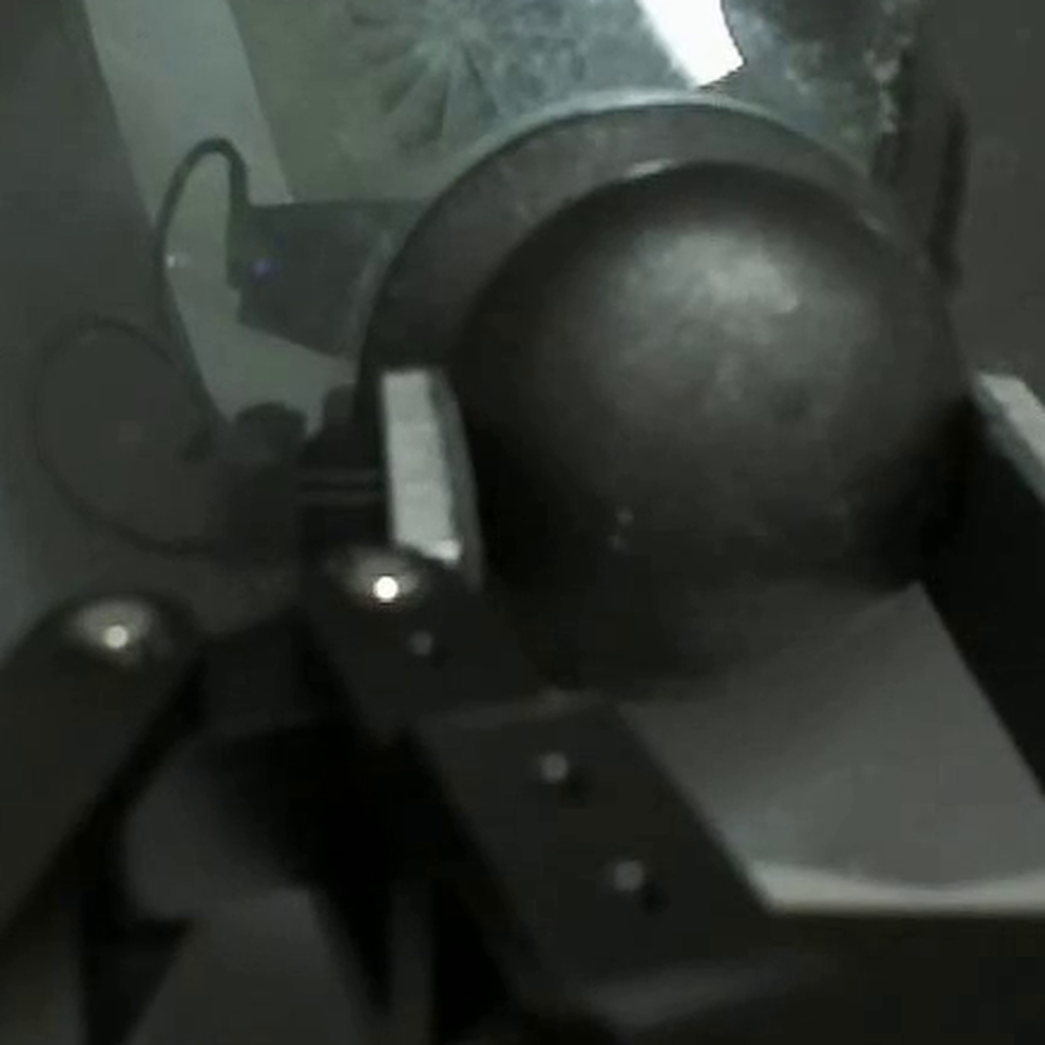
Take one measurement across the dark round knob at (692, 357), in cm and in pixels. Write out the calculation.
Actual span ≈ 4.5 cm
Edges: (637, 173), (779, 647)
Span in pixels = sqrt((779 - 637)^2 + (647 - 173)^2) = 495 px
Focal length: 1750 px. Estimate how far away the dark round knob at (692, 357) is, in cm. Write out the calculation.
Distance = focal length * actual span / span in pixels = 1750 * 4.5 / 495 = 15.9 cm
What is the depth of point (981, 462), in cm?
15.6
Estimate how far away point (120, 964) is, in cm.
11.4
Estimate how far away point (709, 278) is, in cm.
15.7
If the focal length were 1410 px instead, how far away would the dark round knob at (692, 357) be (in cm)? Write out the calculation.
Distance = focal length * actual span / span in pixels = 1410 * 4.5 / 495 = 12.8 cm
